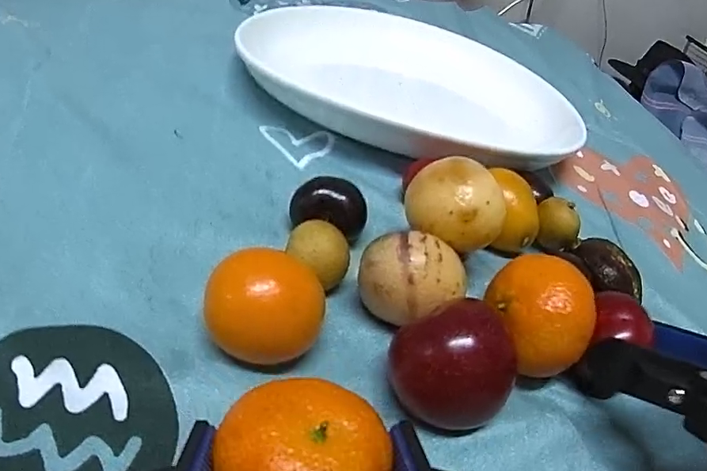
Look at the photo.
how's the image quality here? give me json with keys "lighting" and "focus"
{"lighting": "indoor, with bright reflections on shiny surfaces", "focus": "a bit soft"}
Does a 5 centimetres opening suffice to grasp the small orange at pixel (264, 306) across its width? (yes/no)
yes
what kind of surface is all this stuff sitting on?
it's sitting on a teal cloth with printed hearts and other patterns.
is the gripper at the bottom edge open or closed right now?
its jaws are apart, with an orange fruit between them.
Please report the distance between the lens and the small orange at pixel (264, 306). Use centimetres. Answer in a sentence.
It's roughly 14.2 centimetres from the lens.
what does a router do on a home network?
it passes data between your devices and the internet.
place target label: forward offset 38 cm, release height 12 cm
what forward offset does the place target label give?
the label gives a forward offset of 38 cm.
